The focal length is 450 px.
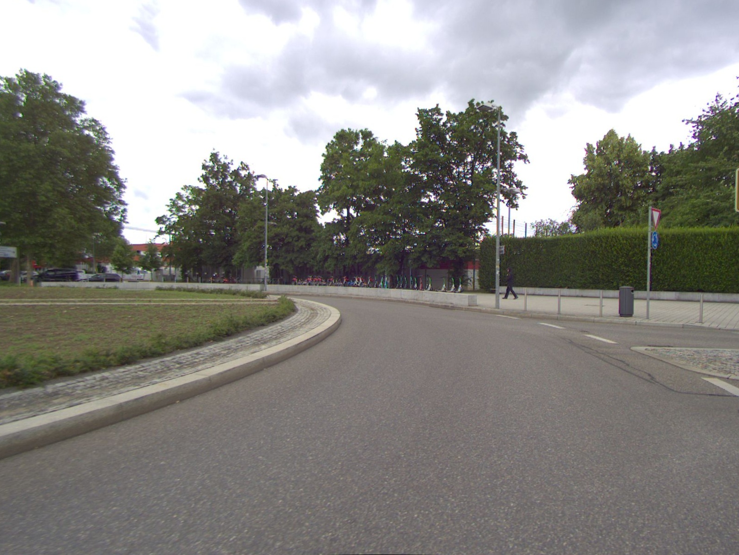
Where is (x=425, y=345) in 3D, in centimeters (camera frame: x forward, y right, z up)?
(891, 110, -128)

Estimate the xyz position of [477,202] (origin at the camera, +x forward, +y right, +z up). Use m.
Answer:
(32.76, 7.87, 5.22)

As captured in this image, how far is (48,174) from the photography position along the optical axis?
4708 cm

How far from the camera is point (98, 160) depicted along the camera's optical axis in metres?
51.0

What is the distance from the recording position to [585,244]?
92.1ft

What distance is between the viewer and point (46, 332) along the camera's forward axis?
7778 millimetres

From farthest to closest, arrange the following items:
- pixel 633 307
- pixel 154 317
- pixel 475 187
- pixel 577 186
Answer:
pixel 577 186 → pixel 475 187 → pixel 633 307 → pixel 154 317

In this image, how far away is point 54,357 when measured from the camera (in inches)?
217

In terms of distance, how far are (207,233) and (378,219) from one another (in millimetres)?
28021

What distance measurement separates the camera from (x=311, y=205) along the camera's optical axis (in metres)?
49.4

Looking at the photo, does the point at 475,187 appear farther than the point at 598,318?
Yes

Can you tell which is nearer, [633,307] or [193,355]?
[193,355]

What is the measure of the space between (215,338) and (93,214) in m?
52.3

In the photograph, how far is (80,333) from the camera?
7.77 meters

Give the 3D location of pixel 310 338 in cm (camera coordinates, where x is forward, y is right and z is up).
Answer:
(883, -114, -113)

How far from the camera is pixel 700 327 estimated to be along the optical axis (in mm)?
12896

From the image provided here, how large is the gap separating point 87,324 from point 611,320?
47.5 ft

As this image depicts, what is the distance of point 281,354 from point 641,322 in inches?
480

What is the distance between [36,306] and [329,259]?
33.4 meters

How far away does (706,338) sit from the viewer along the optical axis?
1086 cm

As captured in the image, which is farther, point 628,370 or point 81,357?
point 628,370

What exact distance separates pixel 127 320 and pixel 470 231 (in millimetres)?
29346

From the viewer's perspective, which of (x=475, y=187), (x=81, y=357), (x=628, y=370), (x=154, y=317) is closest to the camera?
(x=81, y=357)
